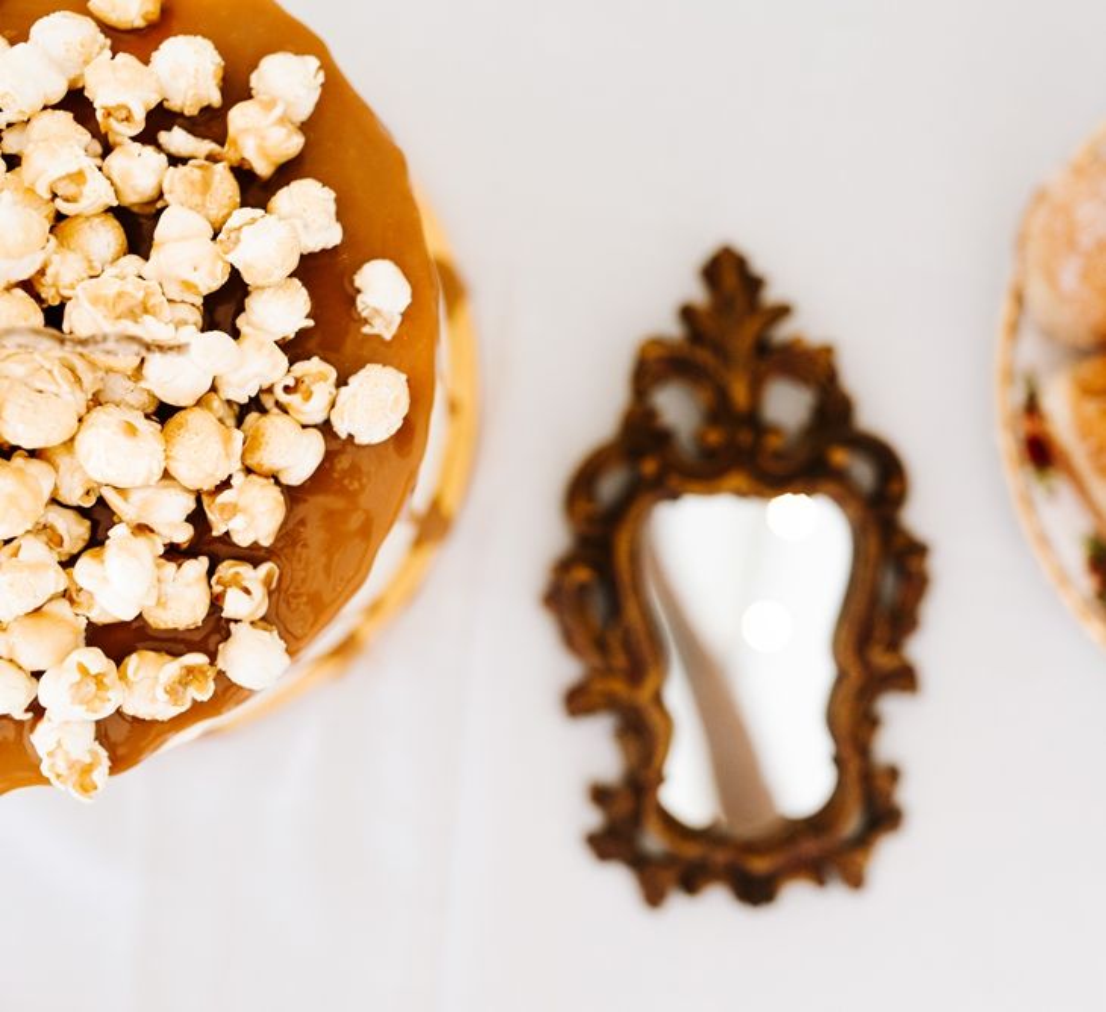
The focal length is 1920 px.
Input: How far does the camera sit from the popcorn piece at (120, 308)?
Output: About 0.474 metres
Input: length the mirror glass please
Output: About 0.110 metres
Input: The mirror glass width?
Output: About 0.054 metres
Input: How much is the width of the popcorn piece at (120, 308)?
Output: About 0.025 metres
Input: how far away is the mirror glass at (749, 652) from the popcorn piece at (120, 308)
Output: About 0.251 metres
